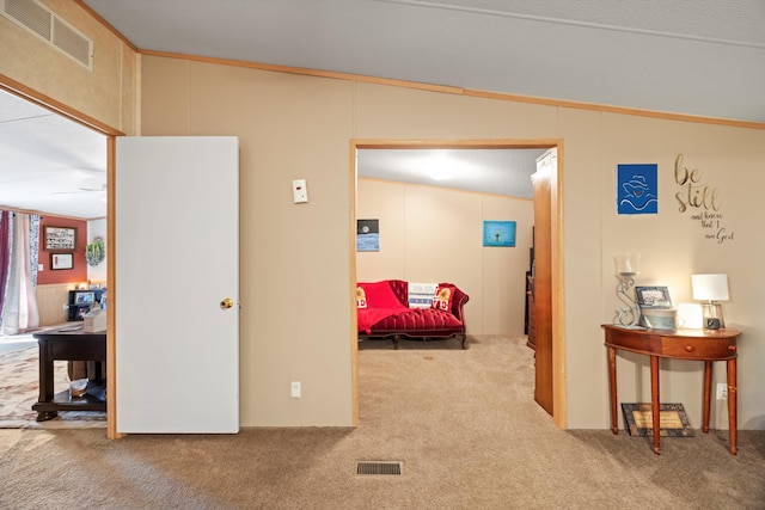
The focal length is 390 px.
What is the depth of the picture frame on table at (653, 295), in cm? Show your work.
Edge pixels: (636, 297), (670, 296)
Actual size ≈ 23.4 cm
Size in pixels = √((670 − 636)² + (297 − 296)²) = 34 px
Distance from the camera = focal length × actual size ÷ size in pixels = 390 × 23.4 ÷ 34 = 268.4 cm
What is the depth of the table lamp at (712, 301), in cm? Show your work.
Edge pixels: (709, 273), (713, 329)
Actual size ≈ 36.5 cm
Size in pixels = √((713 − 709)² + (329 − 273)²) = 56 px
Distance from the camera = focal length × actual size ÷ size in pixels = 390 × 36.5 ÷ 56 = 254.2 cm
